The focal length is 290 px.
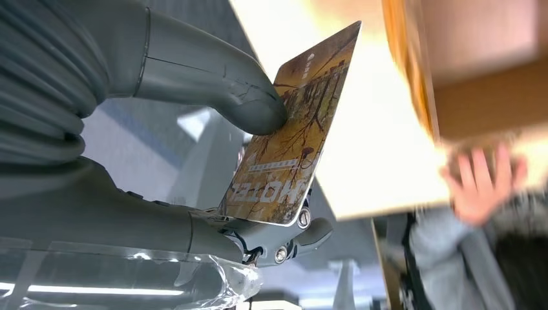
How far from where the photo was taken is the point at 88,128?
1.63 metres

